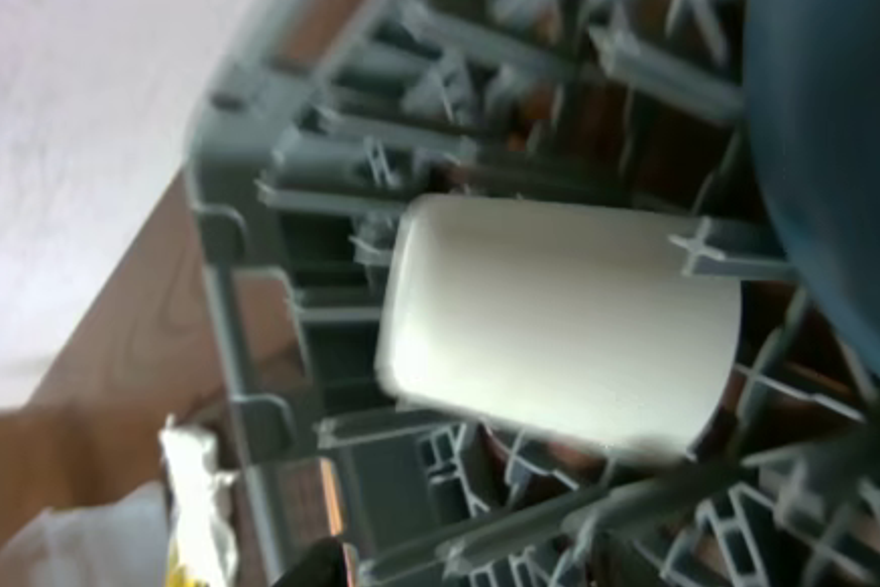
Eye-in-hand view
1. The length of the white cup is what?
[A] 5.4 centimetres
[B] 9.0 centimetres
B
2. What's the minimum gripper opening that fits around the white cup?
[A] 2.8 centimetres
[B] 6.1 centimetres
B
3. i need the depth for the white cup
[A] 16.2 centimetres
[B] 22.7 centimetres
A
